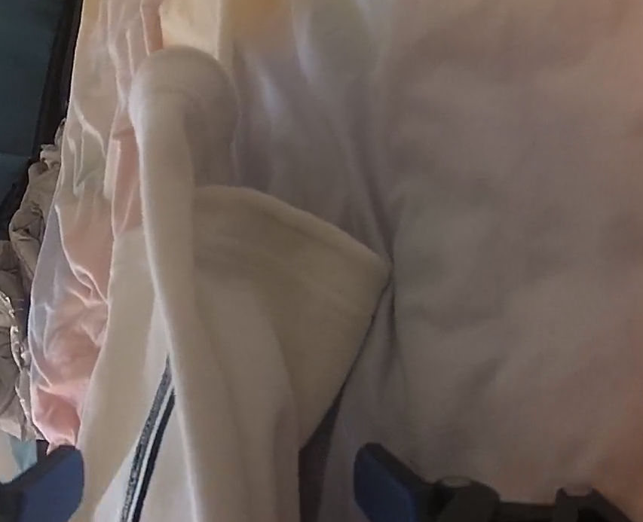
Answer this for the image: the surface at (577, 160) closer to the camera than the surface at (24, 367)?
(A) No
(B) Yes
(B)
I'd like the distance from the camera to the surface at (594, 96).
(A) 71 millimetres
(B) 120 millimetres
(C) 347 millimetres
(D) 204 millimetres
(B)
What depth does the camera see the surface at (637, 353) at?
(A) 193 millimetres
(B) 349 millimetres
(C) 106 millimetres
(C)
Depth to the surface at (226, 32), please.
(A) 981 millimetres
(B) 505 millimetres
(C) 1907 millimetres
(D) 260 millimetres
(D)
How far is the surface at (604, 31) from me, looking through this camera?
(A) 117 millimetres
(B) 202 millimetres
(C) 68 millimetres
(A)
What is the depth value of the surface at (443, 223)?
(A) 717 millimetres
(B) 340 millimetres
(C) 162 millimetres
(C)
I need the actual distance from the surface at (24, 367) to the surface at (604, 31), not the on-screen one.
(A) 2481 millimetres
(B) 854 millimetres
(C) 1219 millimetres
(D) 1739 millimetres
(C)
